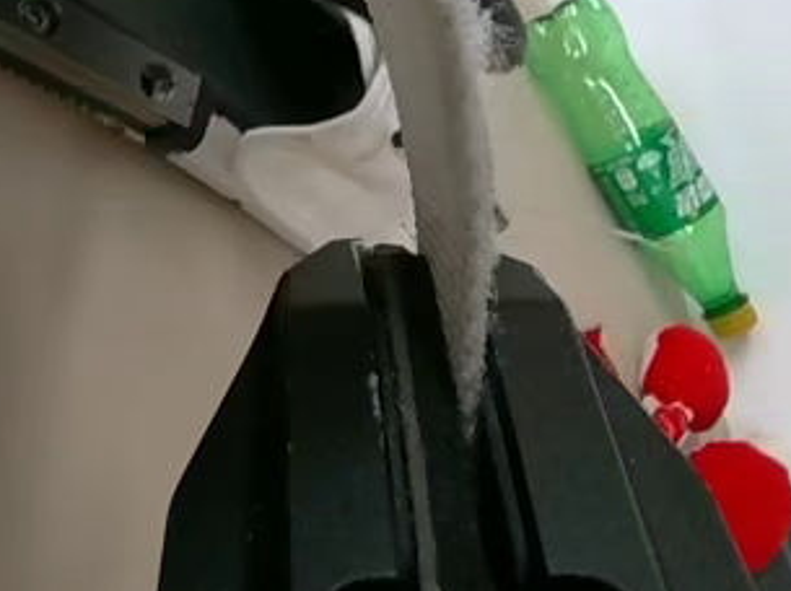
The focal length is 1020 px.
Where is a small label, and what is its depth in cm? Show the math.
Pixel: (654, 187)
Endpoints: (613, 210), (695, 161)
Apparent size = √((695 − 613)² + (210 − 161)²) = 96 px
True size ≈ 5.8 cm
Distance = focal length × true size / apparent size = 1020 × 5.8 / 96 = 61.6 cm
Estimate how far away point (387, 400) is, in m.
0.067
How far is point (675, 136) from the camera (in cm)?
63.1
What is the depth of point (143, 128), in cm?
28.9
